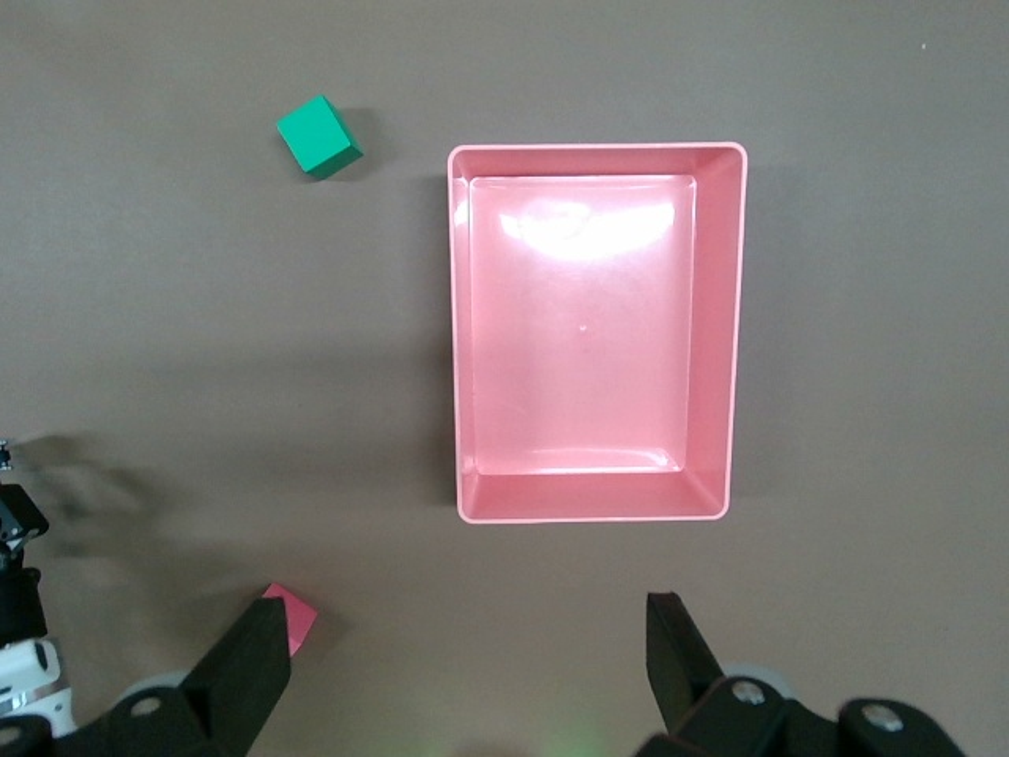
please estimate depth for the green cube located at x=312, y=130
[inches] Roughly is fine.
21
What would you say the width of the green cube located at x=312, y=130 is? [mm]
51
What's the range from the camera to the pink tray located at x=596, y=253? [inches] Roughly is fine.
23
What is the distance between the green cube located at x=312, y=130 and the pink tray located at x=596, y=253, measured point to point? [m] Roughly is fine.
0.28
